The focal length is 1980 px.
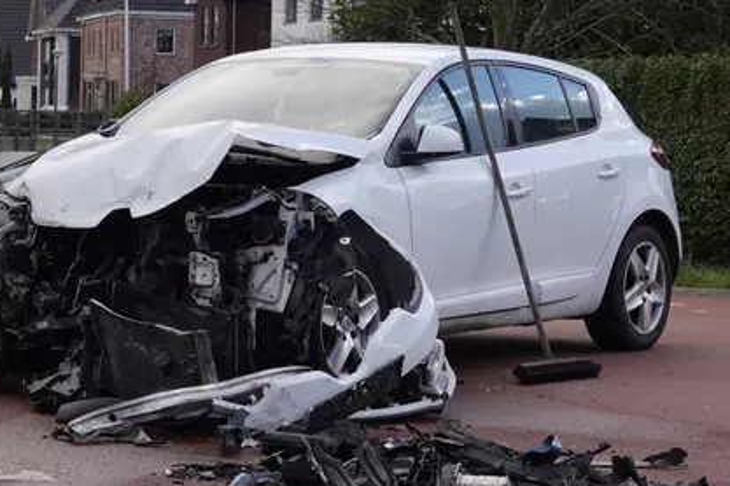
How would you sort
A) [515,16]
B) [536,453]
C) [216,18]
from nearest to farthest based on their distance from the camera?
1. [536,453]
2. [515,16]
3. [216,18]

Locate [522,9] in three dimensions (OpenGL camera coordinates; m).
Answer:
(2.13, 3.16, -26.80)

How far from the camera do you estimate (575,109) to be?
1113cm

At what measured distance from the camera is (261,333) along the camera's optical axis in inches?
321

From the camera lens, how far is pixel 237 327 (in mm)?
8100

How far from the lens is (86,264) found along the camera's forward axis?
341 inches

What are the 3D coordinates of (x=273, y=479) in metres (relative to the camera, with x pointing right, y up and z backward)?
(-0.32, -0.84, -6.98)

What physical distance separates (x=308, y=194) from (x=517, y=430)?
1336 mm

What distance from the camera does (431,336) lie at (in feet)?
27.7

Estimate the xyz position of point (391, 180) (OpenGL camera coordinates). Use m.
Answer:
(0.12, 0.28, -9.04)

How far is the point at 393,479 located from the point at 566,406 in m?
2.50

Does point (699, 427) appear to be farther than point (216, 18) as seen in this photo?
No

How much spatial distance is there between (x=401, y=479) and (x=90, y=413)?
1.75 metres

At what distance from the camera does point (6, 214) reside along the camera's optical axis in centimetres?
894

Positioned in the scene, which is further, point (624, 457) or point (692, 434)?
point (692, 434)

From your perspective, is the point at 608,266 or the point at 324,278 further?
the point at 608,266

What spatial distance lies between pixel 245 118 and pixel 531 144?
1.78 meters

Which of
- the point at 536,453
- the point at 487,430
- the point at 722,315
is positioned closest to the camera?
the point at 536,453

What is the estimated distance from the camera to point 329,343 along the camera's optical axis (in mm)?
8171

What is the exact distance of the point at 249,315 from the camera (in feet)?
26.7

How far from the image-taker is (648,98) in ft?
67.2

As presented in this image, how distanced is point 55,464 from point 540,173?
3877 millimetres

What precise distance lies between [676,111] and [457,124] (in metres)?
10.5
